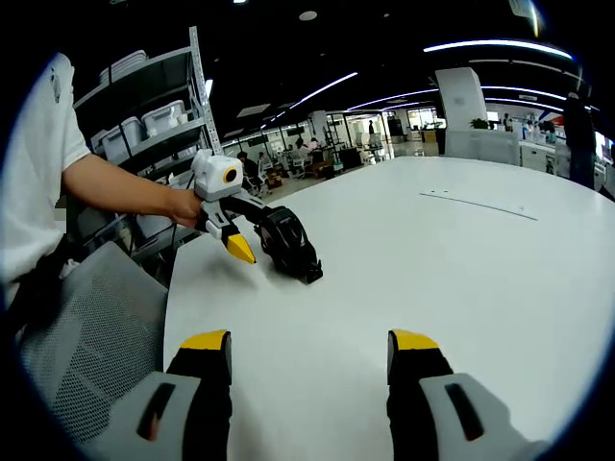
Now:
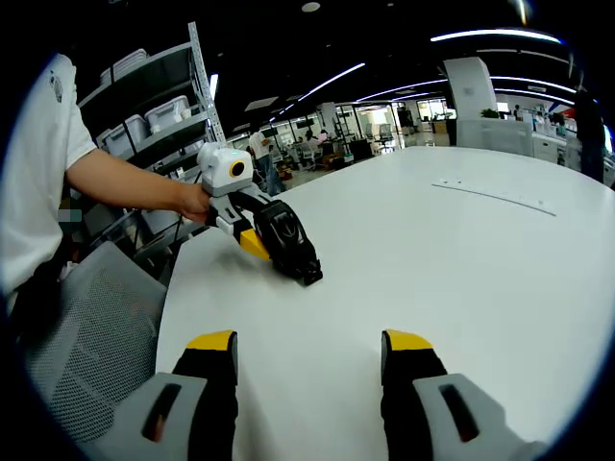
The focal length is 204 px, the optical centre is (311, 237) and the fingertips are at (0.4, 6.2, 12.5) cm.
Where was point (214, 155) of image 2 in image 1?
[209, 161]
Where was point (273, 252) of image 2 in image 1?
[276, 253]
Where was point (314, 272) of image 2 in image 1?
[316, 271]
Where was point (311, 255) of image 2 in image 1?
[312, 257]
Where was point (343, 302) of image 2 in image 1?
[343, 299]
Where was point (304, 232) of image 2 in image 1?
[305, 236]
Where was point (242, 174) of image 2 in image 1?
[234, 180]
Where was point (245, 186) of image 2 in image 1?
[236, 192]
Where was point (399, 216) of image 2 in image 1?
[391, 223]
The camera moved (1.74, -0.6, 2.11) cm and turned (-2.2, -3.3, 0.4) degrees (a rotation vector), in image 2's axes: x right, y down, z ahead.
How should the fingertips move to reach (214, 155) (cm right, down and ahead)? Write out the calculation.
Same point in image 1: (209, 161)
Lens distortion: too large to triangulate
Depth: about 25.2 cm
Right of the camera: about -13.8 cm
Down from the camera: about -11.9 cm
From the fingertips = (right, down, depth) - fingertips = (-13.8, -11.9, 25.2) - (0.4, 6.2, 12.5) = (-14.2, -18.1, 12.7) cm
If I closed now, would that point be between the fingertips? no
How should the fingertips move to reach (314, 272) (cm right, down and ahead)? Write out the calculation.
Same point in image 1: (316, 271)
Lens distortion: small
Without the rotation = (316, 271) rotated by (2.2, 3.3, -0.4) degrees = (328, 263)
Parallax in x = 328 - 314 = 14 px
Pixels from centre = 328 - 311 = 17 px
Depth = (focal length * move right - pixels from centre * move ahead) / parallax = (204 * 1.74 - 17 * 2.11) / 14 = (354.96 - 35.87) / 14 = 319.09 / 14 = 22.8 cm
Right of the camera = (x - centre x) * depth / focal length = (314 - 311) * 22.8 / 204 = 0.3 cm
Down from the camera = (y - centre y) * depth / focal length = (272 - 237) * 22.8 / 204 = 3.9 cm
From the fingertips = (right, down, depth) - fingertips = (0.3, 3.9, 22.8) - (0.4, 6.2, 12.5) = (-0.1, -2.3, 10.3) cm
If I closed now, would that point be between the fingertips? no
